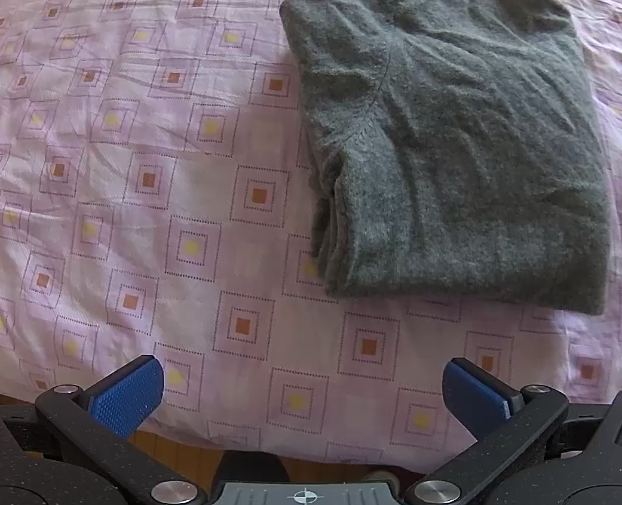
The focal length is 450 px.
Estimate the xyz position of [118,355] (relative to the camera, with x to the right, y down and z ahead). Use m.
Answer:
(-0.131, 0.070, 0.278)

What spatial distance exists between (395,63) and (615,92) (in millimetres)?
219

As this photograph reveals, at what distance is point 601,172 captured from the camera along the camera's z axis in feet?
0.802

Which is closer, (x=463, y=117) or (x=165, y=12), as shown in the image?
(x=463, y=117)

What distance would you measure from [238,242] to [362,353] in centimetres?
10.8

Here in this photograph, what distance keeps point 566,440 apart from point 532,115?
0.229m

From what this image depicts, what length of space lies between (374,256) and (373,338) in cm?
6.0

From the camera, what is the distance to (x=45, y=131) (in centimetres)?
31.7

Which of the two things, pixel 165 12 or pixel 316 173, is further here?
pixel 165 12

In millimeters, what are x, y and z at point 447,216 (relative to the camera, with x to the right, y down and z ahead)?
(79, -21, 251)

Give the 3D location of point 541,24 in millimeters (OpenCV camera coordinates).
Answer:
(189, -187, 294)

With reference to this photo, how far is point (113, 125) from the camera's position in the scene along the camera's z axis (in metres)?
0.312

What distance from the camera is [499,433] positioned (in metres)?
0.077

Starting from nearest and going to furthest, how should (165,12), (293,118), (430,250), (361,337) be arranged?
(430,250) < (361,337) < (293,118) < (165,12)

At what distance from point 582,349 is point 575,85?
7.32 inches

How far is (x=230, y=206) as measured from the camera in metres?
0.295

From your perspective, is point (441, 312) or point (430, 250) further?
point (441, 312)

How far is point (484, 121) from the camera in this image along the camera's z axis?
0.255 meters

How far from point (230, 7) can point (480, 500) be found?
387 mm

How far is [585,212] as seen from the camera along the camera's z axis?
23.5cm

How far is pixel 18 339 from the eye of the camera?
0.285 m

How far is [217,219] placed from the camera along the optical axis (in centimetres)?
29.4

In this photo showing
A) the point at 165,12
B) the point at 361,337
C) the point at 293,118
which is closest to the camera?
the point at 361,337
